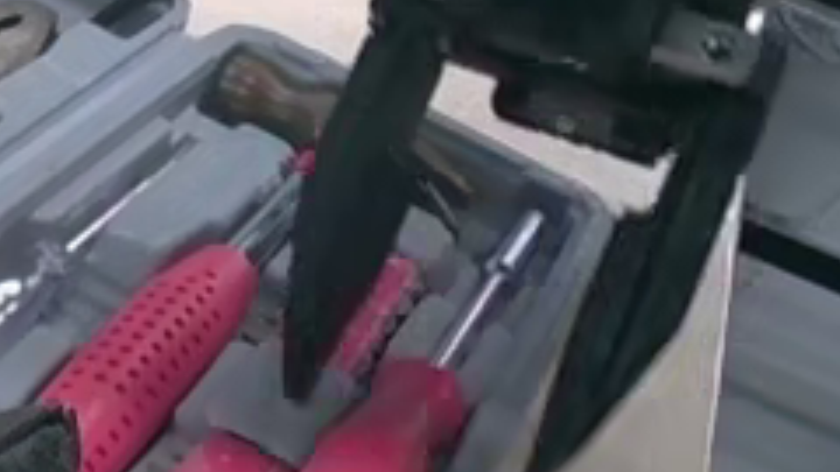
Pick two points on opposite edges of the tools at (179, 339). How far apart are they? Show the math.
Actual span ≈ 2.0 cm
Opposite edges: (134, 300), (208, 364)
Span in pixels = √((208 - 134)² + (364 - 300)²) = 98 px
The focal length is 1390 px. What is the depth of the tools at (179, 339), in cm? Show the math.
Distance = focal length × actual span / span in pixels = 1390 × 2.0 / 98 = 28.4 cm
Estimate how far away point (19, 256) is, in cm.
28.1
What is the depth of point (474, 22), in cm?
24.9
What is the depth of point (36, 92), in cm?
32.0
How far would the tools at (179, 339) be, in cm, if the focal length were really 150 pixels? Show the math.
Distance = focal length × actual span / span in pixels = 150 × 2.0 / 98 = 3.1 cm
